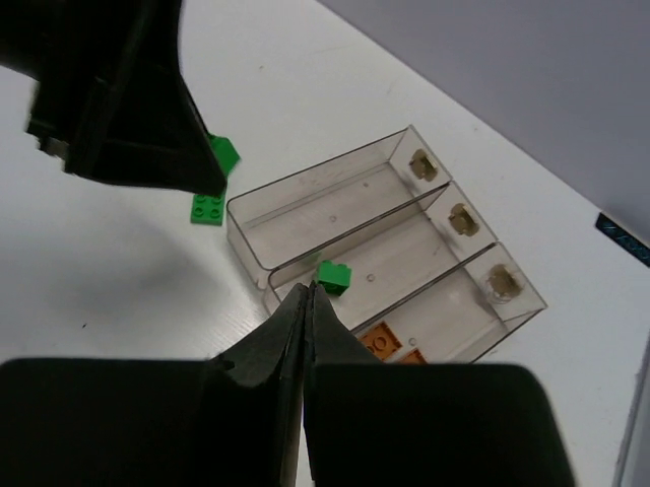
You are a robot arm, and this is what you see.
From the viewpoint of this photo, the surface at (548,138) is 528mm away.
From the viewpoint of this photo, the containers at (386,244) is 447mm away.
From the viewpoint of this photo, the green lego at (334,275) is 380mm away.
